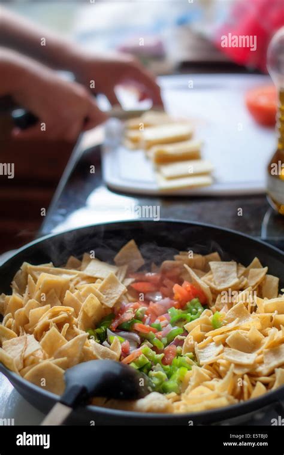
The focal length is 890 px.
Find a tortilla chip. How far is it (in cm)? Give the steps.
Location: (199, 284)
Edge pixels: (184, 264), (211, 303)
Span in pixels = sqrt((211 - 184)^2 + (303 - 264)^2) = 47 px
Physical span: about 4.9 cm
Distance = focal length * physical span / span in pixels = 890 * 4.9 / 47 = 92.8 cm
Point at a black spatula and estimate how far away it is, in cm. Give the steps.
Location: (97, 386)
Edge pixels: (41, 423), (142, 373)
Span in pixels = sqrt((142 - 41)^2 + (423 - 373)^2) = 113 px
Physical span: about 10.1 cm
Distance = focal length * physical span / span in pixels = 890 * 10.1 / 113 = 79.5 cm
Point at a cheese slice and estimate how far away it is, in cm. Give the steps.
Location: (183, 182)
Edge pixels: (157, 183), (212, 181)
Span in pixels = sqrt((212 - 157)^2 + (183 - 181)^2) = 55 px
Physical span: about 7.2 cm
Distance = focal length * physical span / span in pixels = 890 * 7.2 / 55 = 116.5 cm
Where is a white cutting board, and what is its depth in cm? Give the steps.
Location: (211, 127)
Edge pixels: (102, 167), (272, 128)
Span in pixels = sqrt((272 - 102)^2 + (167 - 128)^2) = 174 px
Physical span: about 25.6 cm
Distance = focal length * physical span / span in pixels = 890 * 25.6 / 174 = 130.9 cm
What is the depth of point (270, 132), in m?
1.32
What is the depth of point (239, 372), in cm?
81.8
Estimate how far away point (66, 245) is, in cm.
96.1
